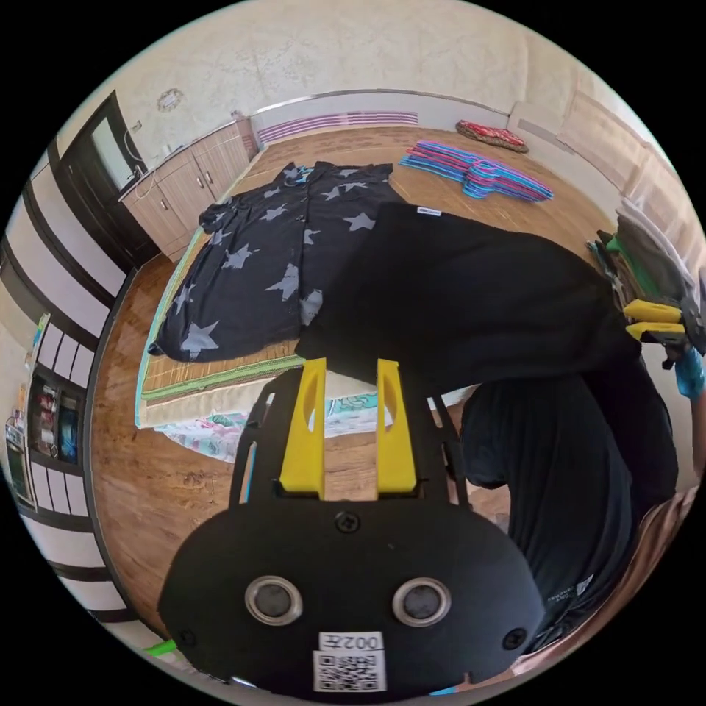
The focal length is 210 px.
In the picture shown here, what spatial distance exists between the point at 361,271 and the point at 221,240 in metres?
0.429

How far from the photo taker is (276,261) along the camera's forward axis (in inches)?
13.55

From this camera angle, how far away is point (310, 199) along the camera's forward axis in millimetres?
447

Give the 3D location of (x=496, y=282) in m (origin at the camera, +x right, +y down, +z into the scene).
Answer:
(0.213, -0.118, 0.263)

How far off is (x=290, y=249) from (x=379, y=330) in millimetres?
247

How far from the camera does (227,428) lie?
27.7 centimetres

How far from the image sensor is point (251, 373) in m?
0.262

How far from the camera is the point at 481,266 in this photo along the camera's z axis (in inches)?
10.93

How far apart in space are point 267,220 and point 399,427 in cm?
58.2

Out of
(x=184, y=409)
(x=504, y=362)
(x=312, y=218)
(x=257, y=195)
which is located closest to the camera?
(x=504, y=362)

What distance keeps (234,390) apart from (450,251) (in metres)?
0.399

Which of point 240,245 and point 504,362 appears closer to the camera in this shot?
point 504,362

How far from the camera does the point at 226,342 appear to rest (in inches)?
11.24

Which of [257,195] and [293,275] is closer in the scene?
[293,275]

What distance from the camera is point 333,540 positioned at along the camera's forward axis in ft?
0.135

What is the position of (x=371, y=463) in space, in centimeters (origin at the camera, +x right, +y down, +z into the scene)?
(5.3, 41.0, 75.9)

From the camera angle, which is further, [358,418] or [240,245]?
[240,245]

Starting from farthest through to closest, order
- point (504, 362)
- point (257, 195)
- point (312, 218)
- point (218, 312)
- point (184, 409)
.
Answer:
point (257, 195)
point (312, 218)
point (218, 312)
point (184, 409)
point (504, 362)

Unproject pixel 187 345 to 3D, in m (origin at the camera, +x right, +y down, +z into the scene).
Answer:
(-0.293, -0.024, 0.289)

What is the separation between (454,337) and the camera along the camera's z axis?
23.7 cm

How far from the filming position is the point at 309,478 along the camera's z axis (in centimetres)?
6.2

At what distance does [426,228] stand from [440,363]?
26.9 cm

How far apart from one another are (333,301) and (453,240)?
240mm
